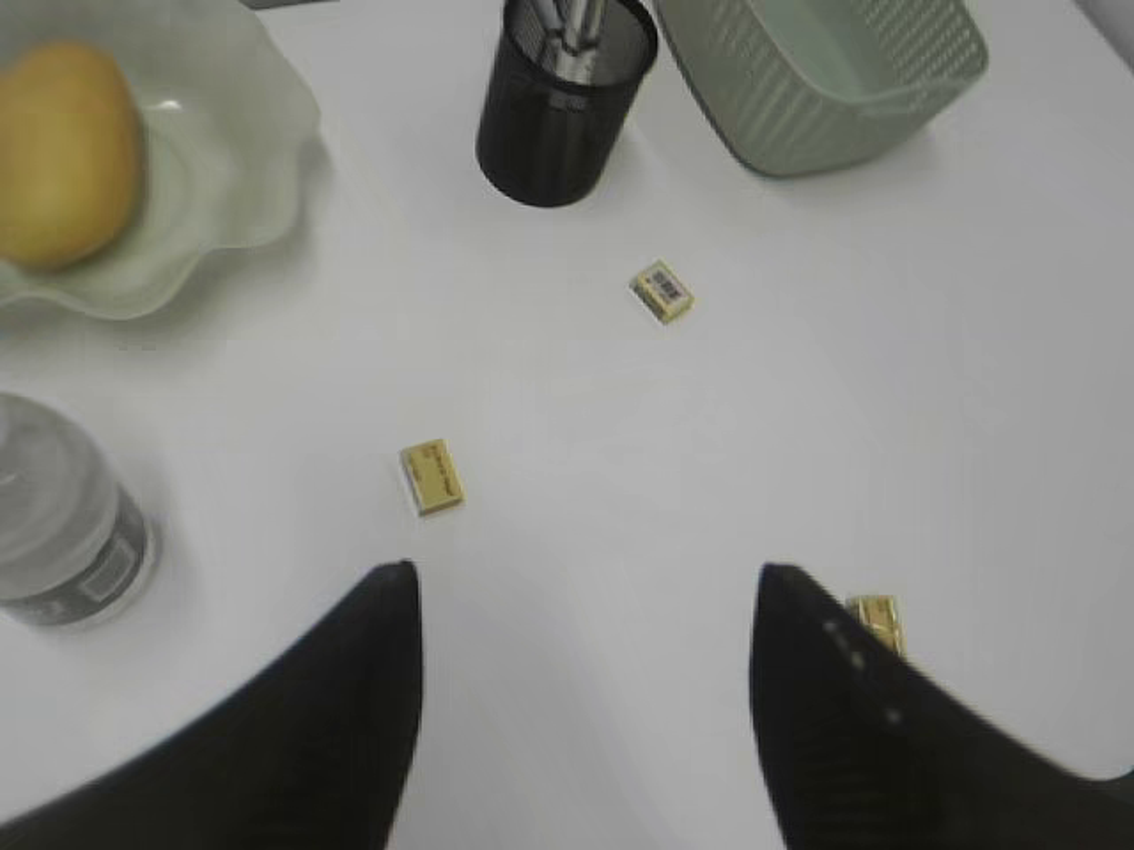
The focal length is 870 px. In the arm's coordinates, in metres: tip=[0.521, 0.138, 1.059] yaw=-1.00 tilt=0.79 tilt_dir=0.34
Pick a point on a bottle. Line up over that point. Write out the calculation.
Bottle: pixel (77, 539)
Where the gripper would land: (419, 725)
Error right in the picture ~ -0.123 m
Error up in the picture ~ 0.053 m
Picture right, in the arm's axes = (cos(yaw), sin(yaw)) = (cos(-1.00), sin(-1.00)) = (0.540, -0.841)
Picture up, in the arm's axes = (-sin(yaw), cos(yaw)) = (0.841, 0.540)
Move = error right * picture right + error up * picture up = -0.123 * (0.540, -0.841) + 0.053 * (0.841, 0.540) = (-0.022, 0.132) m
New position = tip + move = (0.521, 0.138) + (-0.022, 0.132) = (0.499, 0.270) m
Length of the move = sqrt((-0.022)**2 + 0.132**2) = 0.134 m
Lined up before the move (within 0.02 m)? 0.134 >= 0.02, so no
